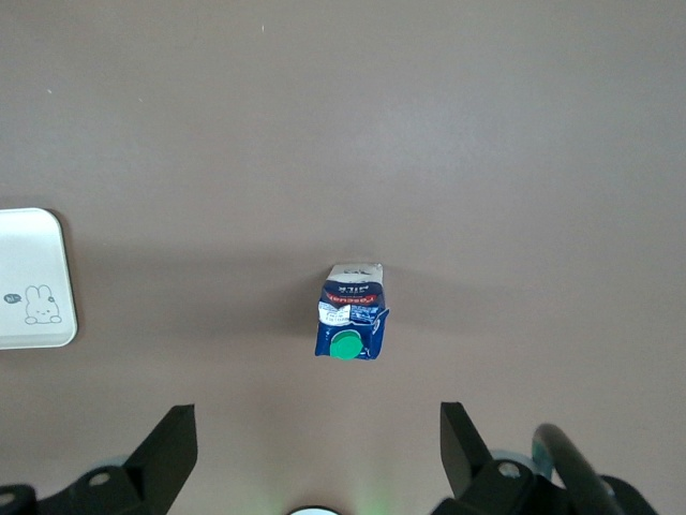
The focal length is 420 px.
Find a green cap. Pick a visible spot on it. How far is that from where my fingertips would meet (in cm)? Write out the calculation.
Where the fingertips would meet: pixel (318, 410), depth ≈ 16.4 cm
Green cap: pixel (346, 343), depth ≈ 43.0 cm
Ahead = object depth - fingertip depth = 43.0 - 16.4 = 26.6 cm
Right of the fingertips ≈ 1.2 cm
Down from the fingertips ≈ 2.8 cm
Distance = √(ahead² + right² + down²) = √(26.6² + 1.2² + 2.8²) = 26.8 cm
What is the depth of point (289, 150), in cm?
59.5
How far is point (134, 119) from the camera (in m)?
0.60
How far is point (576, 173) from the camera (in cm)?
58.1
